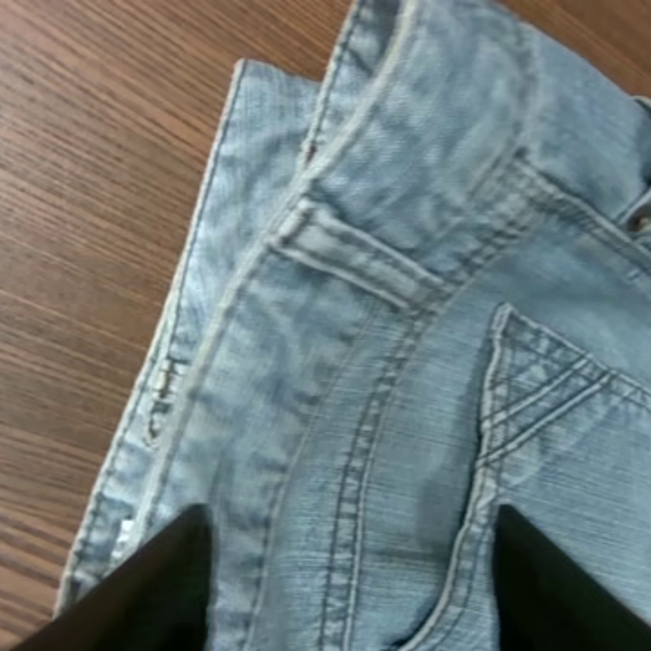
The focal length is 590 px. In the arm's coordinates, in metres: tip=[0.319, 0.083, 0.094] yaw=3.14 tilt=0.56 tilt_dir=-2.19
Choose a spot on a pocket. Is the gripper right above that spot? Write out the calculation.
Pocket: at (601, 480)
Where the gripper would land: (259, 439)
Offset right in the image ≈ 0.135 m
Offset up in the image ≈ -0.026 m
Image right, in the arm's axes = (cos(yaw), sin(yaw)) = (cos(3.14), sin(3.14)) = (-1.000, 0.002)
Image up, in the arm's axes = (-sin(yaw), cos(yaw)) = (-0.002, -1.000)
Move = offset right × image right + offset up × image up = 0.135 × (-1.000, 0.002) + (-0.026) × (-0.002, -1.000) = (-0.135, 0.026) m
Goal = tip + move = (0.319, 0.083) + (-0.135, 0.026) = (0.184, 0.109) m
Length of the move = √((-0.135)² + 0.026²) = 0.137 m
Lined up (within 0.02 m)? 0.137 ≥ 0.02, so no
